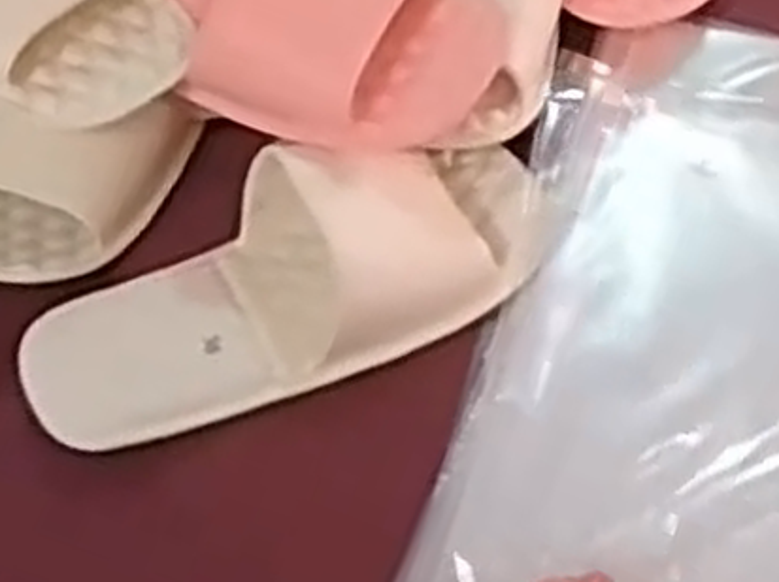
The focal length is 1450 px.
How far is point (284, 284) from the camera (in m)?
0.571
